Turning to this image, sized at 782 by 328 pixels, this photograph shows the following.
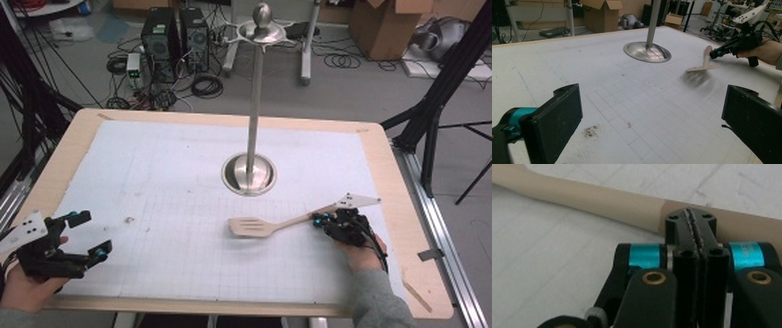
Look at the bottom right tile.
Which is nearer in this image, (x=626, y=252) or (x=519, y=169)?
(x=626, y=252)

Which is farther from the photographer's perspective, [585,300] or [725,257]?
[585,300]

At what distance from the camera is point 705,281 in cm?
7.6

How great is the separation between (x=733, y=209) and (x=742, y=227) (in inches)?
1.22

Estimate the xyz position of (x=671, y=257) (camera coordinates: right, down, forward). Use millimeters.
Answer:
(10, 3, 82)

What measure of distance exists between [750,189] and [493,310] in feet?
0.392

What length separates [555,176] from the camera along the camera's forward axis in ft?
0.477

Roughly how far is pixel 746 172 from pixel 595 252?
0.261 feet

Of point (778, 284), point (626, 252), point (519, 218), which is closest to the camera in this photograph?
point (778, 284)

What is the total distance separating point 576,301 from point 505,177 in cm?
7.3

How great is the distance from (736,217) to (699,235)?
0.069 ft

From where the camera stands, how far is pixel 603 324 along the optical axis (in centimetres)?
6.8

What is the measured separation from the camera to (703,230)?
0.274 feet

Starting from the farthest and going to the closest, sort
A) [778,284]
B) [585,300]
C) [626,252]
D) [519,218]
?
[519,218], [585,300], [626,252], [778,284]

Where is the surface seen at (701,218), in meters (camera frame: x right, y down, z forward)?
(0.021, -0.009, 0.090)

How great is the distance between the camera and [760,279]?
0.069 m

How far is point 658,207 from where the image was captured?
10.0 cm

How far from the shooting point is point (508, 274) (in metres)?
0.123

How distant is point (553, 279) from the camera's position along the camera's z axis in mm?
118

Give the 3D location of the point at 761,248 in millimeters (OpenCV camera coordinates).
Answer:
(36, 1, 78)

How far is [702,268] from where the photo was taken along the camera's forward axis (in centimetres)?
7.6

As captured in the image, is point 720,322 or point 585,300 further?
point 585,300

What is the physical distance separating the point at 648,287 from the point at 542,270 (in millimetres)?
68
